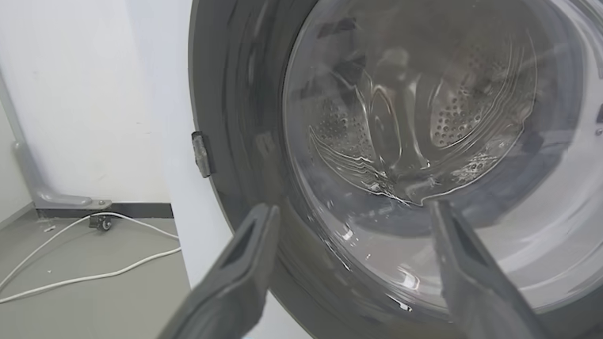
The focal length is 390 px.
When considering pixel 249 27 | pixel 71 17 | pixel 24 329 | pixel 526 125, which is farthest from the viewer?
pixel 71 17

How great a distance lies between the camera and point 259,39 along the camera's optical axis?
0.373 metres

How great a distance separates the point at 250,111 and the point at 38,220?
115.4 cm

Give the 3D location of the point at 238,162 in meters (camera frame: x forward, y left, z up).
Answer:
(0.420, 0.064, 0.006)

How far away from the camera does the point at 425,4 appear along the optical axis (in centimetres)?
38.5

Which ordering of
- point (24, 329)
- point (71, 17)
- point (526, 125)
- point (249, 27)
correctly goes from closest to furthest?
point (249, 27), point (526, 125), point (24, 329), point (71, 17)

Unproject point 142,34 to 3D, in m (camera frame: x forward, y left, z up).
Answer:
(0.409, 0.152, 0.130)

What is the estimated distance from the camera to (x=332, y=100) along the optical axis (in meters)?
0.455

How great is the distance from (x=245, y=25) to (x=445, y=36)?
0.206 m

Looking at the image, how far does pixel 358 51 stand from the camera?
16.73 inches

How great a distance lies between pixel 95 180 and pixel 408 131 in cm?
103.8

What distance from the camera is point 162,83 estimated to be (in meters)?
0.426

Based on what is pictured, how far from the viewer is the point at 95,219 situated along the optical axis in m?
1.209

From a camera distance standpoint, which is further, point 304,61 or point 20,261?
point 20,261

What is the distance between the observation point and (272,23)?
36.9 centimetres

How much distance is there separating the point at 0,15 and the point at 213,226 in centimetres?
92.4

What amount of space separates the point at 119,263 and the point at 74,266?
11.1cm

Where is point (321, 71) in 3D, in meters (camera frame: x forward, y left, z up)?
(0.432, -0.022, 0.106)

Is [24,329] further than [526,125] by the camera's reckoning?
Yes

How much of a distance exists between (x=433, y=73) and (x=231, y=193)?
0.853 ft

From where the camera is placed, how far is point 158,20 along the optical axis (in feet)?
1.320

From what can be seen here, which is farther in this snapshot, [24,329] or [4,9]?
[4,9]

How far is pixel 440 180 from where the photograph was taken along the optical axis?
0.487 m
